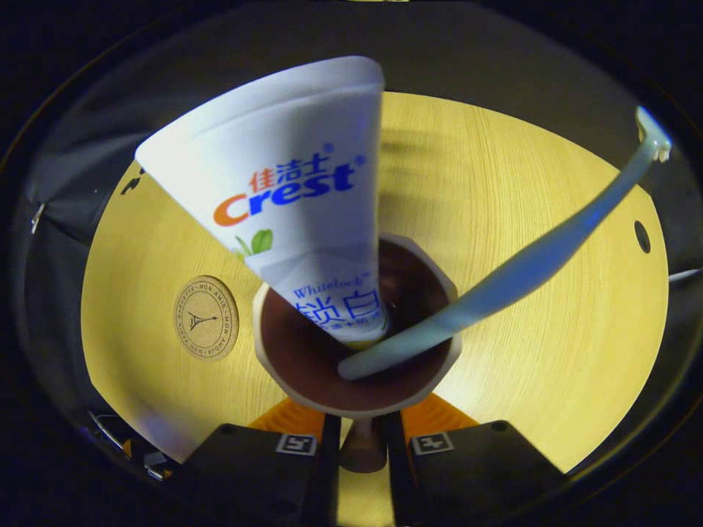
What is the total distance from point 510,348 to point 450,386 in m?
0.063

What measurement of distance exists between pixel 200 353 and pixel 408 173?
298 millimetres

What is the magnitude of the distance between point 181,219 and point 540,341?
0.425 m

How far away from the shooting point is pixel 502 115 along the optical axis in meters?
0.212

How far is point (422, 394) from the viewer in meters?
0.084

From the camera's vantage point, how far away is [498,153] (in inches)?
7.83

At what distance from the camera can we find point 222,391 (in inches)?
7.23

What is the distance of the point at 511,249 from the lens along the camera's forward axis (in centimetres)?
17.4

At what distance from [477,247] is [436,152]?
0.396 feet

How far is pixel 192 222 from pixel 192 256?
0.051 m

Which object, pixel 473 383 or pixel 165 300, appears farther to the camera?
pixel 165 300

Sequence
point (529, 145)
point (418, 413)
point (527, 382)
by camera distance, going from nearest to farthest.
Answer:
point (418, 413)
point (527, 382)
point (529, 145)

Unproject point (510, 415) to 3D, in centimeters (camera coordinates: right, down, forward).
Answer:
(14.5, 15.7, 13.5)

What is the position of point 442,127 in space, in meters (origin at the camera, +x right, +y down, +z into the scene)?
(0.104, -0.180, 0.217)

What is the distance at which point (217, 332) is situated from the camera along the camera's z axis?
0.197 m

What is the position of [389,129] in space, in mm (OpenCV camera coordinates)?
(41, -173, 226)

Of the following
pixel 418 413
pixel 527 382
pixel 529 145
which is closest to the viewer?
pixel 418 413

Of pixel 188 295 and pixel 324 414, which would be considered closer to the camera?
pixel 324 414

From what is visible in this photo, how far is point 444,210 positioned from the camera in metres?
0.193

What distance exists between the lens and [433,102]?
0.757ft

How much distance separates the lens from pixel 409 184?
20.5 centimetres

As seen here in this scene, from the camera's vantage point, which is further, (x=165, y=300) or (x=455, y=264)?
(x=165, y=300)

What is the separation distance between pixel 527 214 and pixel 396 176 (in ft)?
0.448
